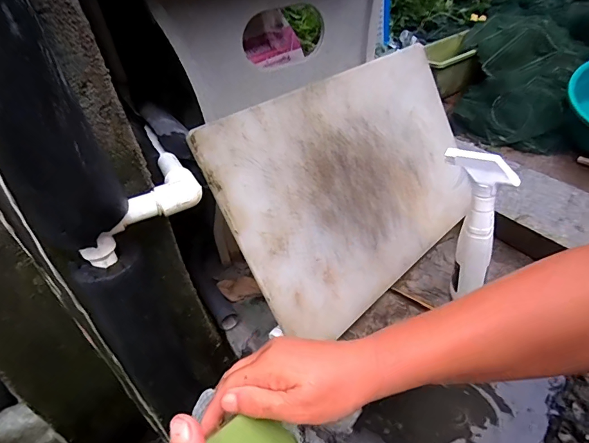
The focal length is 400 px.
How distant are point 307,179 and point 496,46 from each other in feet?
4.039

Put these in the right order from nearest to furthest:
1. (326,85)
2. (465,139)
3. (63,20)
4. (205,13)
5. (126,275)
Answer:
(63,20) < (126,275) < (205,13) < (326,85) < (465,139)

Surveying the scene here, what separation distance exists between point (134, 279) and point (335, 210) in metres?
0.325

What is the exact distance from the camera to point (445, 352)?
309 mm

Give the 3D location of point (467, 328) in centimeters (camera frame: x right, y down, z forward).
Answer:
(13.3, 8.2, 31.0)

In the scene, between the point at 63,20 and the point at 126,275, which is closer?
the point at 63,20

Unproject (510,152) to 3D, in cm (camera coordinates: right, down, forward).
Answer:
(66.7, -21.1, 124.9)

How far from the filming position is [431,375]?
30.9 cm

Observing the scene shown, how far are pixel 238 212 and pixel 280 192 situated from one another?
0.075 metres

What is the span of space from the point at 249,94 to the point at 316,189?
192mm

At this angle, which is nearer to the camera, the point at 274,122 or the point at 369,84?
the point at 274,122

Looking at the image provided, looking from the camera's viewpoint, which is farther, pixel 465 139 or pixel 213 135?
pixel 465 139

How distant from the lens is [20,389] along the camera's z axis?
0.517 metres

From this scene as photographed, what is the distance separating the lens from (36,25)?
0.304 metres

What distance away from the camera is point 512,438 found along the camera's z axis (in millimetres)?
694

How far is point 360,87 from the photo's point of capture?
27.60 inches

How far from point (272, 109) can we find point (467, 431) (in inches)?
25.08

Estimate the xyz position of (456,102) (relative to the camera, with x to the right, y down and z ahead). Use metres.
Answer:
(0.568, -0.417, 1.416)

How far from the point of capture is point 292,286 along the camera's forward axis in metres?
0.573

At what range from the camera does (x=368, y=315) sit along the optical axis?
0.676 metres

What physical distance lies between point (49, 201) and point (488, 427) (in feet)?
2.505

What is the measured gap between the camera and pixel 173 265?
0.542 m

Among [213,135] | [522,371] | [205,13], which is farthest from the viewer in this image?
[205,13]
